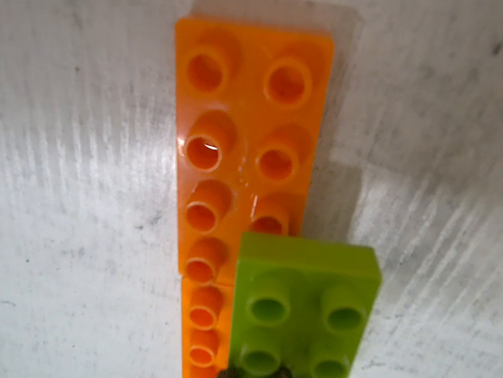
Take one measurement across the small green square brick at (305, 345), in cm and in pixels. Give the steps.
Actual size ≈ 3.0 cm
Endpoints: (230, 338), (356, 351)
Apparent size = √((356 - 230)² + (351 - 338)²) = 127 px
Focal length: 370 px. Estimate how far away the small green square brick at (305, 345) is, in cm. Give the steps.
Depth = focal length × actual size / apparent size = 370 × 3.0 / 127 = 8.7 cm
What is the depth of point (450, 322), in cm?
11.6
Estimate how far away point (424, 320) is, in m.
0.116
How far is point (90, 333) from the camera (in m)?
0.136
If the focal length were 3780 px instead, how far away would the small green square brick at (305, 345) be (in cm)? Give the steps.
Depth = focal length × actual size / apparent size = 3780 × 3.0 / 127 = 89.3 cm
